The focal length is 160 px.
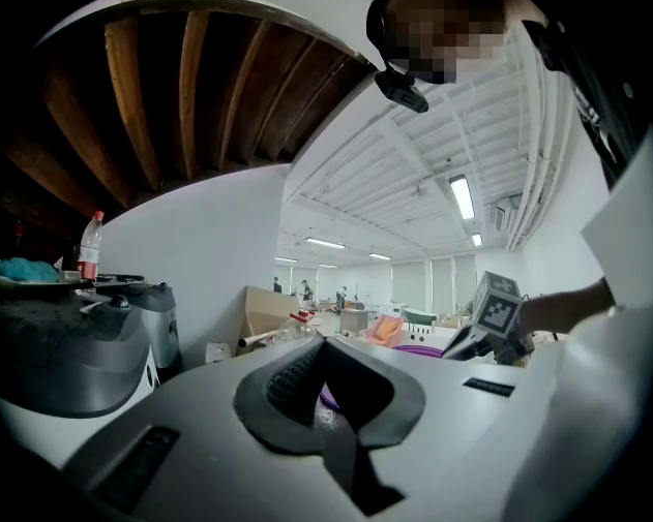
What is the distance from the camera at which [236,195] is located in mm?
1220

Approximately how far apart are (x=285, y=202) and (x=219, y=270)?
1.418 meters

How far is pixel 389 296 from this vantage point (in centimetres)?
545.0

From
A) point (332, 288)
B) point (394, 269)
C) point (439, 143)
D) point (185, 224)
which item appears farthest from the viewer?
point (332, 288)

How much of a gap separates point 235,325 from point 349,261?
4671 millimetres

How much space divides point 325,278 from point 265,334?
5.254 metres

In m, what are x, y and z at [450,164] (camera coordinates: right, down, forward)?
(1.475, -1.138, 1.402)

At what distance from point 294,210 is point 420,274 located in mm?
4665

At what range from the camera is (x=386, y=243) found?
4.367 metres

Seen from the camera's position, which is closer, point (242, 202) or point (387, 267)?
point (242, 202)

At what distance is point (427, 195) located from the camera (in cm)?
209.4

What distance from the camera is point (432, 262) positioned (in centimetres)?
482.2

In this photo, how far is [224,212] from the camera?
1.153 meters

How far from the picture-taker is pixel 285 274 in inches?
211.66

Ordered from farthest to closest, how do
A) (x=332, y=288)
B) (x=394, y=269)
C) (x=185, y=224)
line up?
(x=332, y=288) > (x=394, y=269) > (x=185, y=224)

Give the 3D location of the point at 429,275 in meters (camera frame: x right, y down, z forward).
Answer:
(3.498, 0.490, 4.749)

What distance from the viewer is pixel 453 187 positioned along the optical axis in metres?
1.336

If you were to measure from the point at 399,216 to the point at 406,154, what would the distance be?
1.823 m

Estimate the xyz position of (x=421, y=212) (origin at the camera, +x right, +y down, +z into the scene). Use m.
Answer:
(1.781, -0.909, 2.609)

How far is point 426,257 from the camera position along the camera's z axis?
4.830m

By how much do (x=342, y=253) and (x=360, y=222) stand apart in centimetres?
193.3

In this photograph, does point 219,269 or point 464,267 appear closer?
point 219,269
